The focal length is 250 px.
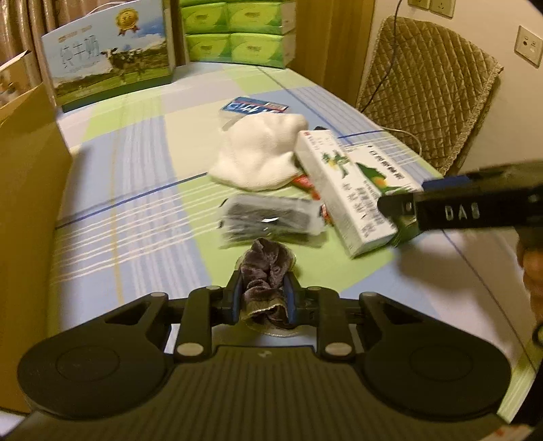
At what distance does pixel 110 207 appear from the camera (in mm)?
232

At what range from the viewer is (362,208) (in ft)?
0.630

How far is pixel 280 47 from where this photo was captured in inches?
18.15

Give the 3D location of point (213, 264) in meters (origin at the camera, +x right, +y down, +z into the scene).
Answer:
(-0.041, 0.038, 0.196)

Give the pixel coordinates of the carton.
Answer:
(24,190)

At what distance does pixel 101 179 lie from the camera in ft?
0.852

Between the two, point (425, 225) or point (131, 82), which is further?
point (131, 82)

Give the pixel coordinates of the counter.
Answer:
[136,210]

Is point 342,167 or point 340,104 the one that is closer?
point 342,167

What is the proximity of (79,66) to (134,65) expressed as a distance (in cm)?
12.8

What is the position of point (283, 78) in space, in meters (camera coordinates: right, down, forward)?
(0.037, -0.282, 0.464)

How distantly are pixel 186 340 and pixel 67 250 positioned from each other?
21.7 cm

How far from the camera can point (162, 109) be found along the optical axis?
37.3 cm

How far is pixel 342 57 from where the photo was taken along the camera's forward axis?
0.739 metres

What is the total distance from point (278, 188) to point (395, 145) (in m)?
0.203

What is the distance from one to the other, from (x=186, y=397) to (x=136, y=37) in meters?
0.545

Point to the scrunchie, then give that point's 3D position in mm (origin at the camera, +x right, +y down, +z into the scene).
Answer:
(266, 268), at (1, 31, 150)

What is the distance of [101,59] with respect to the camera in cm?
35.6

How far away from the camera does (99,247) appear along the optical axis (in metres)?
0.200

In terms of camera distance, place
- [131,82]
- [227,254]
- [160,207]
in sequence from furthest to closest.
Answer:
[131,82] > [160,207] > [227,254]
